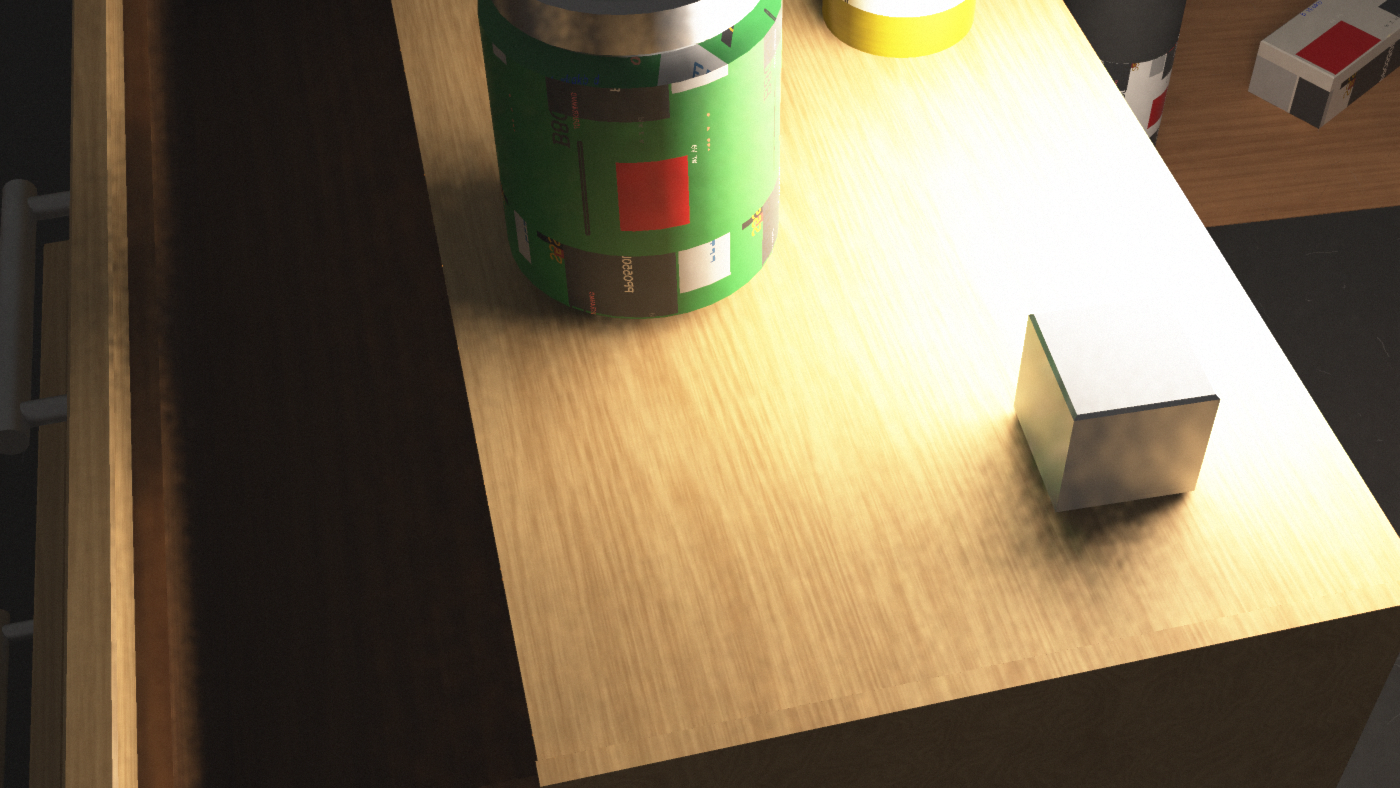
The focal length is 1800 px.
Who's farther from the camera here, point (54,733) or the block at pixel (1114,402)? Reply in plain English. Probably point (54,733).
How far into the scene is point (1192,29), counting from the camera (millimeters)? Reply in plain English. About 1101mm from the camera.
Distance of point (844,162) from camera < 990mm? yes
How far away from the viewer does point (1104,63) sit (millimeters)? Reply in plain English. Maybe 896mm.
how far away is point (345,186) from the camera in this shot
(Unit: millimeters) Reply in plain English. Roughly 671mm.
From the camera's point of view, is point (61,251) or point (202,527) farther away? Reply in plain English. That's point (61,251).
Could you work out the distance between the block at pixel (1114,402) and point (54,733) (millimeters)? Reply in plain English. ~431mm
